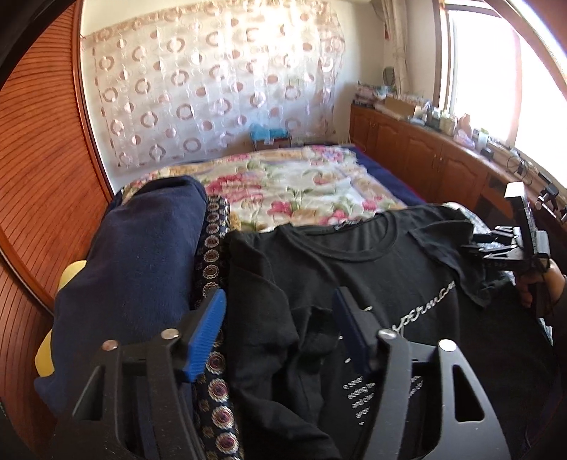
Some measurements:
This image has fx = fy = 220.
From the camera's viewpoint, is the point at (229, 367) closer in than the point at (283, 185)? Format: JSON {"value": true}
Where along the depth axis is the point at (224, 148), counting from the camera? Report lengths in m. Format: JSON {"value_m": 1.78}
Which has the lower depth value, the point at (388, 95) or the point at (222, 248)? Format: JSON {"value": "point at (222, 248)"}
Estimate depth: the point at (287, 142). Report lengths in m. Format: JSON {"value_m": 1.70}
Tell me the distance from the viewpoint to the point at (124, 157). Report lengths in m. Format: JSON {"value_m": 1.50}
